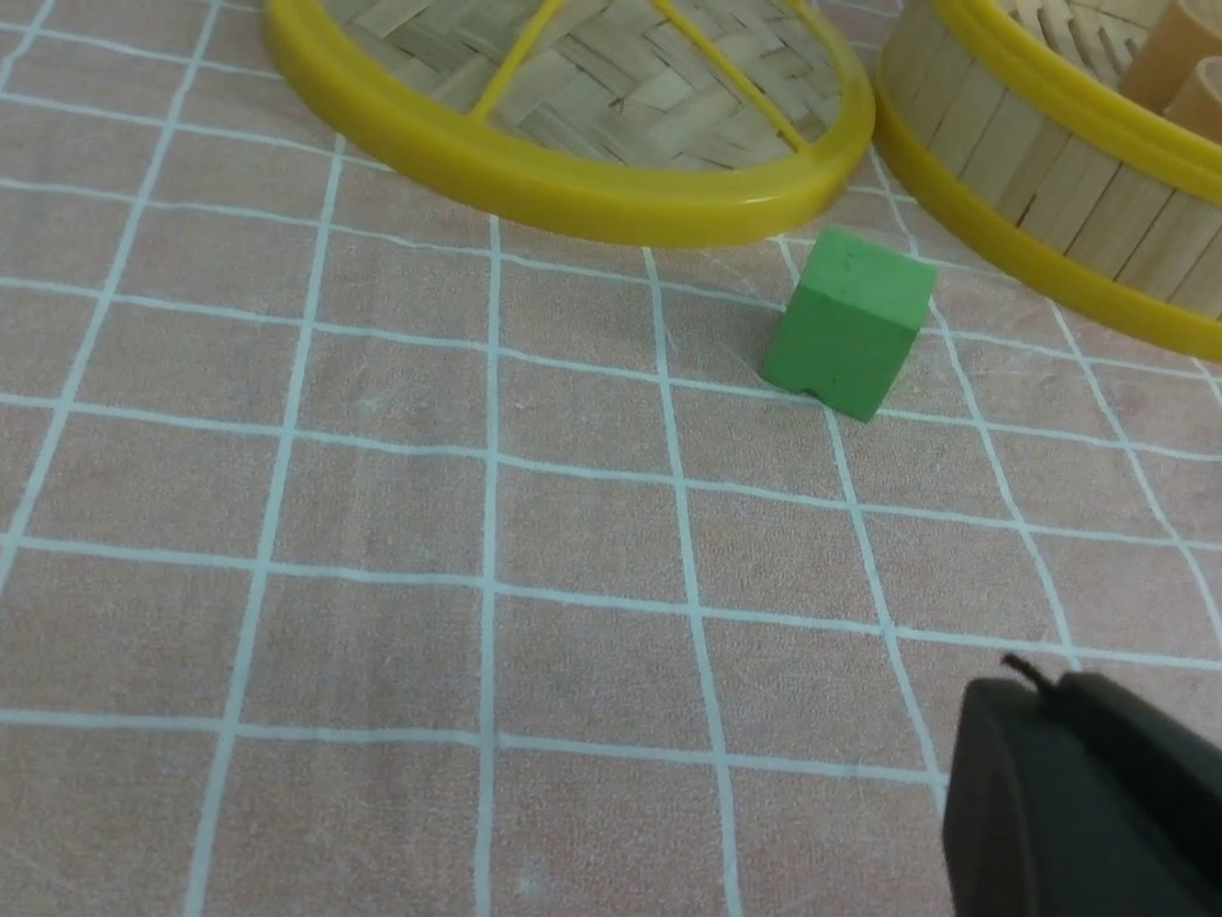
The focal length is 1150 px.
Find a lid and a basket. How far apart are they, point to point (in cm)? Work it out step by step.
Lid: at (558, 116), depth ≈ 36.1 cm
Basket: at (1143, 242), depth ≈ 37.5 cm
Offset in the image plane ≈ 19.3 cm
Depth offset = 37.5 − 36.1 = 1.4 cm
Total distance = √(offset in the image plane² + depth offset²) = √(19.3² + 1.4²) = 19.4 cm
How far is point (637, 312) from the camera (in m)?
0.34
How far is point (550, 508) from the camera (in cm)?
27.7
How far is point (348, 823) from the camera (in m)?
0.21
